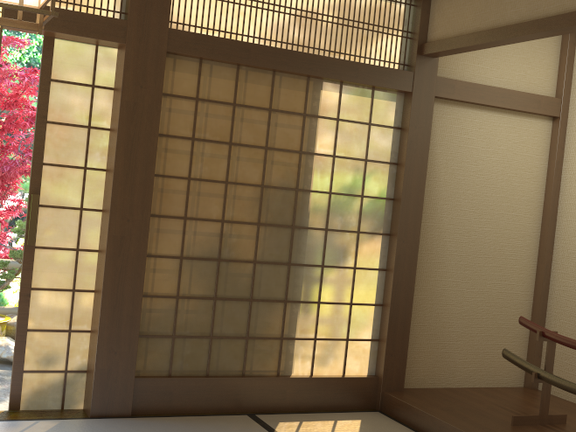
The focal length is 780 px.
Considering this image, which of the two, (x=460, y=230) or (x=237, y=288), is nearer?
(x=237, y=288)

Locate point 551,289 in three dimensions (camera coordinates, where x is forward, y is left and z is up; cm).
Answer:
(610, -200, -56)

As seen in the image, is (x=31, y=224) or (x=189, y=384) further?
(x=189, y=384)

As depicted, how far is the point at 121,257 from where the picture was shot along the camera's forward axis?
4570 millimetres

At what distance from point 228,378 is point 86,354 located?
92cm

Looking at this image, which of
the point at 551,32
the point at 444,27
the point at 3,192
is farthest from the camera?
the point at 3,192

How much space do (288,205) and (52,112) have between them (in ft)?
5.35

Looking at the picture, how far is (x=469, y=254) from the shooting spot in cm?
585

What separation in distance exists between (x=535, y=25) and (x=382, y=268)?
6.31 ft

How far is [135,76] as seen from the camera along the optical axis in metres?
4.53

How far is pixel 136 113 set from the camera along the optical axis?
4.55m

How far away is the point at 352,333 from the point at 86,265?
6.32ft

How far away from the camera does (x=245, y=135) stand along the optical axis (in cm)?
498

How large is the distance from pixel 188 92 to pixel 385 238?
1.76 meters

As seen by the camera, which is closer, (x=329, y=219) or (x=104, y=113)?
(x=104, y=113)

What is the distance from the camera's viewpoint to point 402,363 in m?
5.55

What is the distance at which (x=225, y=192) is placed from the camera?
4.94m

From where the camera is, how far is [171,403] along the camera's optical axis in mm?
4833

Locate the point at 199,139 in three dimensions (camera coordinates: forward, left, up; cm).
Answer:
(483, 55, 48)

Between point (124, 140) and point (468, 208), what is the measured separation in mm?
2656

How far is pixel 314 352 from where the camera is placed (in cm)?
532

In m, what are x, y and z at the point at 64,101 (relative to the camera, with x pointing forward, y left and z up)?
(4.55, 1.34, 0.69)

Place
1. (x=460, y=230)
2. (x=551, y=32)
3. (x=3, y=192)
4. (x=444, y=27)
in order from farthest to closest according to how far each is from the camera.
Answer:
(x=3, y=192), (x=460, y=230), (x=444, y=27), (x=551, y=32)
